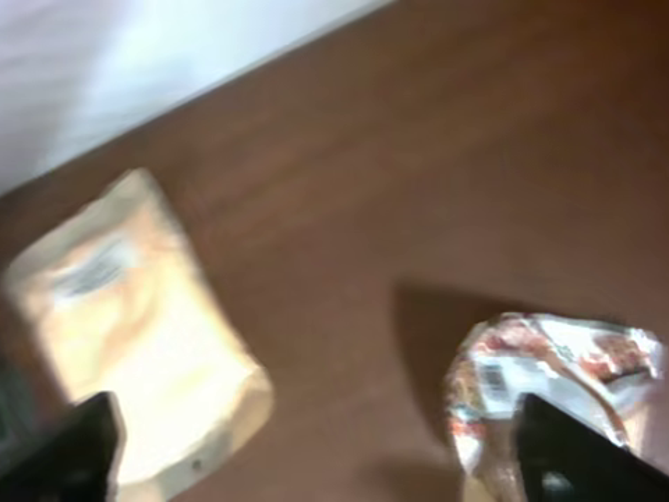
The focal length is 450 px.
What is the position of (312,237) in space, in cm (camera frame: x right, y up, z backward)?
(-1.7, 1.0, -35.5)

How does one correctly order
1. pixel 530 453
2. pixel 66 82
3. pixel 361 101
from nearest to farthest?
pixel 530 453 → pixel 66 82 → pixel 361 101

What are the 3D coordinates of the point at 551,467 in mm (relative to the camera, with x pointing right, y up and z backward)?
(39, -39, -82)

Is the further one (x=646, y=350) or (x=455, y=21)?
(x=455, y=21)

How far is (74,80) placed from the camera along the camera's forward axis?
0.310m

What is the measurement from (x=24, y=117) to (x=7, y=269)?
5.23 inches

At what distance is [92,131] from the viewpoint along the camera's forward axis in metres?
0.367

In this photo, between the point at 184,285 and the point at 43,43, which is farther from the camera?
the point at 184,285

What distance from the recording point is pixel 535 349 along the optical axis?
31.0 centimetres

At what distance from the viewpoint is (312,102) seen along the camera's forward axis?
1.232 feet

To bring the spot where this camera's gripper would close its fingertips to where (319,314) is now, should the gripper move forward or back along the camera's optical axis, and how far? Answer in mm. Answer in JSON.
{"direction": "forward", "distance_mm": 250}

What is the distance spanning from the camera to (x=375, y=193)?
14.07 inches

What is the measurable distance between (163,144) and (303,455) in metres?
0.274

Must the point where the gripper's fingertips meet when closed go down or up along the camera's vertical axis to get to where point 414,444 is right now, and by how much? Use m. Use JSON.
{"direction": "down", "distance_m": 0.103}

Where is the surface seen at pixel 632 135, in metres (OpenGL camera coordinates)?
(0.226, 0.088, -0.350)

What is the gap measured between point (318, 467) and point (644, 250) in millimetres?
284

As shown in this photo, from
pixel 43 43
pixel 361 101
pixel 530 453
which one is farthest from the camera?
pixel 361 101

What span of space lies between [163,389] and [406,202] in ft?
0.758

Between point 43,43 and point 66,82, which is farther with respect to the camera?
point 66,82

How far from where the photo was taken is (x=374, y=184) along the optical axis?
359mm

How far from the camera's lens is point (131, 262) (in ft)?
1.134

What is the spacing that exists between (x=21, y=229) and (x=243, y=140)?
20.6 centimetres

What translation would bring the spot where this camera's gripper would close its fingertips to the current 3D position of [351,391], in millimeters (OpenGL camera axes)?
(16, -68, -238)

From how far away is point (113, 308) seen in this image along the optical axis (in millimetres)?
341

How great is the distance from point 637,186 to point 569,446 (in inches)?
13.19

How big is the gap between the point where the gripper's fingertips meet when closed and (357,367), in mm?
247

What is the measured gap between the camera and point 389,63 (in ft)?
1.234
